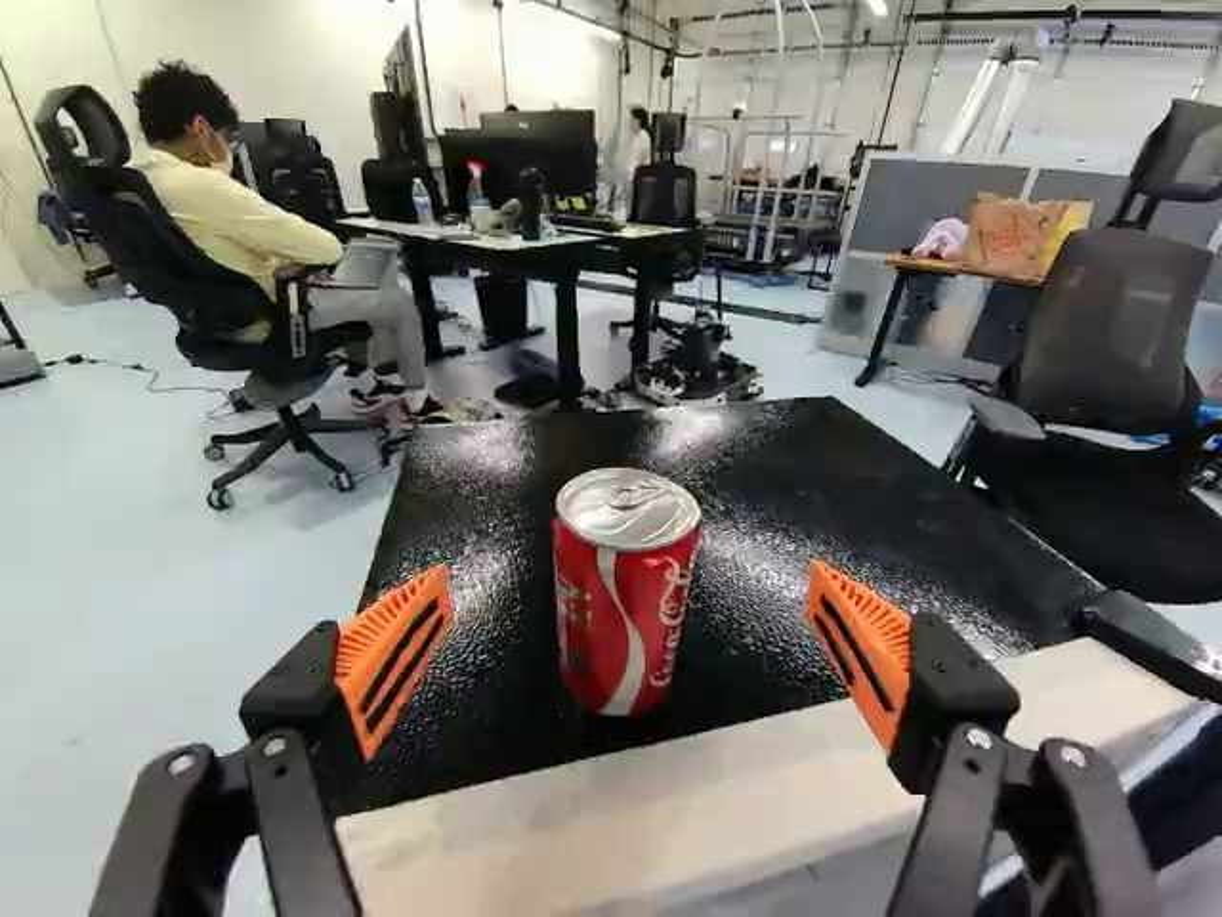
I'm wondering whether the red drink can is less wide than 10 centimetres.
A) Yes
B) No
A)

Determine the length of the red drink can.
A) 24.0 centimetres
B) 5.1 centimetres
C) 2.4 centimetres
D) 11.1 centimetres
D)

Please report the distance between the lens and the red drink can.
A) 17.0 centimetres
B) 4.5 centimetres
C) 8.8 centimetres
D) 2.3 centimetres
A)

